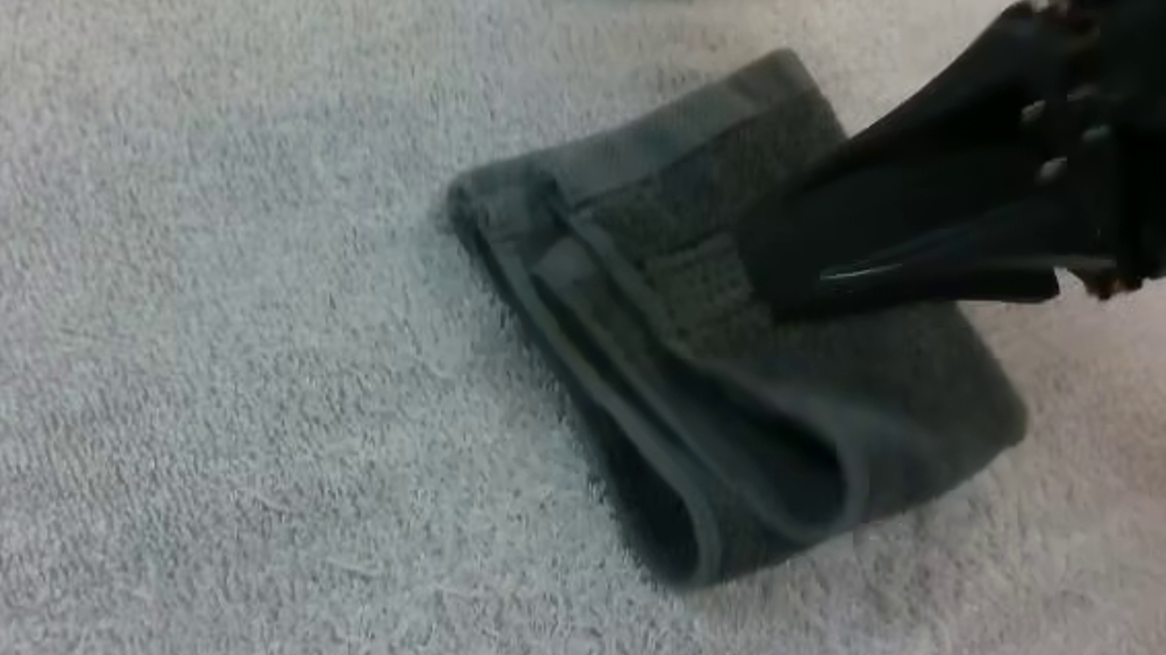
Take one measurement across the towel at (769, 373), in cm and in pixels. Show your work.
Actual span ~ 13.3 cm
Endpoints: (631, 124), (854, 526)
Apparent span = sqrt((854 - 631)**2 + (526 - 124)**2) = 460 px
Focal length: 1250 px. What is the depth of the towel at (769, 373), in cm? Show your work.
Depth = focal length * actual span / apparent span = 1250 * 13.3 / 460 = 36.1 cm
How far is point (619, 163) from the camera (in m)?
0.357
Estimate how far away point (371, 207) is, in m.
0.332
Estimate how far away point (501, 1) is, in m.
0.383
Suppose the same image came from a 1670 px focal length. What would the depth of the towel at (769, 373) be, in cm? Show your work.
Depth = focal length * actual span / apparent span = 1670 * 13.3 / 460 = 48.3 cm
